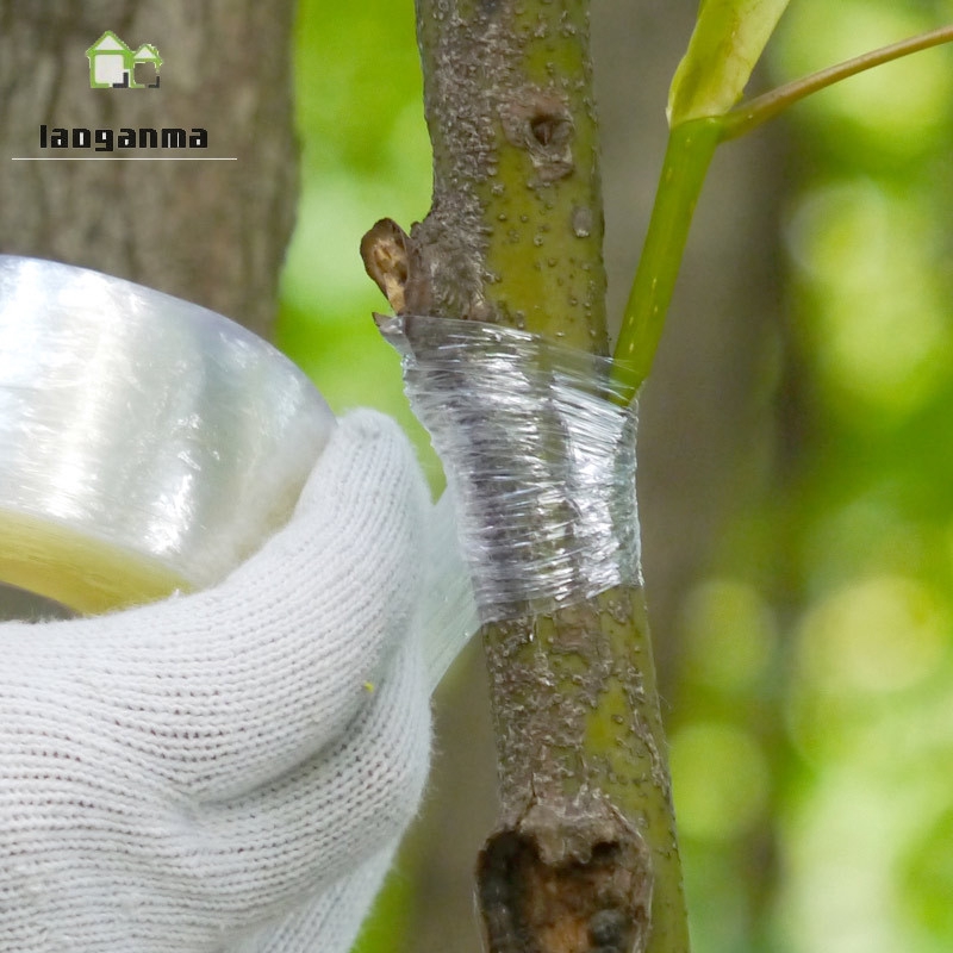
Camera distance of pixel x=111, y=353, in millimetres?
About 313 mm from the camera.
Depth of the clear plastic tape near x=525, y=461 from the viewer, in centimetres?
It's roughly 32 cm from the lens.
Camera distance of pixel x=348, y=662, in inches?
Pixel x=348, y=662 sits about 12 in away.
